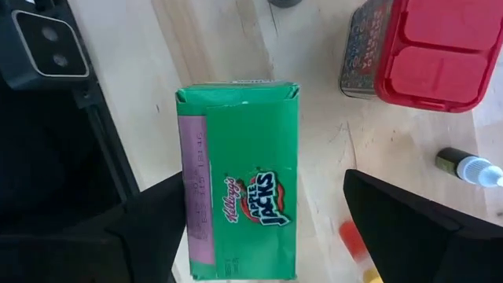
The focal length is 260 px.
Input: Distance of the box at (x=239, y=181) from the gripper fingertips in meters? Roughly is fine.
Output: Around 0.03 m to the box at (x=239, y=181).
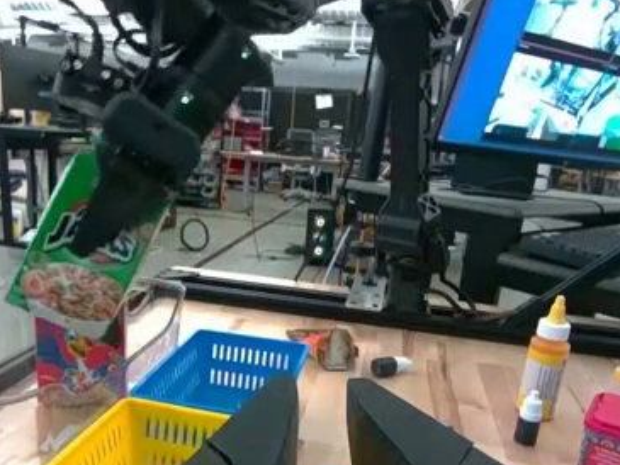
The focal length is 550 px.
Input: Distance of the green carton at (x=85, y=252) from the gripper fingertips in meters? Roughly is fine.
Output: Around 0.32 m to the green carton at (x=85, y=252).
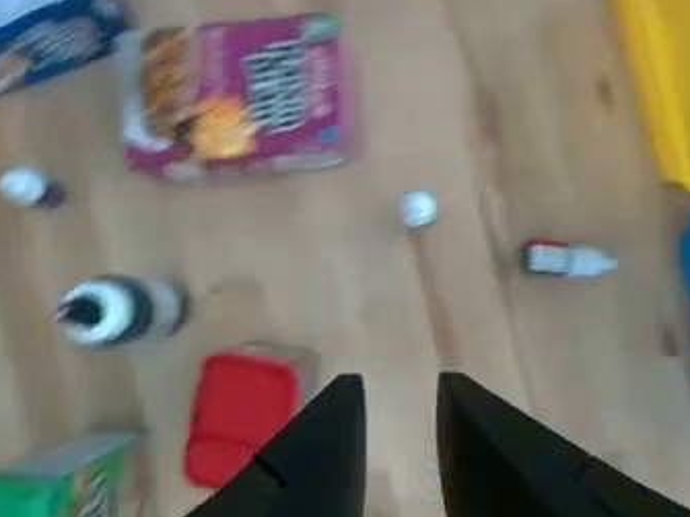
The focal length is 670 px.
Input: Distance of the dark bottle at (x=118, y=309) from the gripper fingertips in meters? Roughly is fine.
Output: Around 0.23 m to the dark bottle at (x=118, y=309).
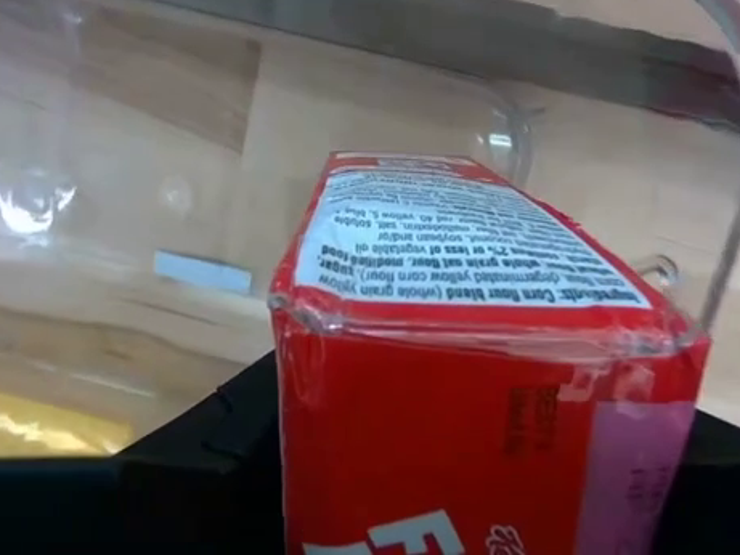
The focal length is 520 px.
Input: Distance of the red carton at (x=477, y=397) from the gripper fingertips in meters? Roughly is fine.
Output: Around 0.06 m to the red carton at (x=477, y=397).
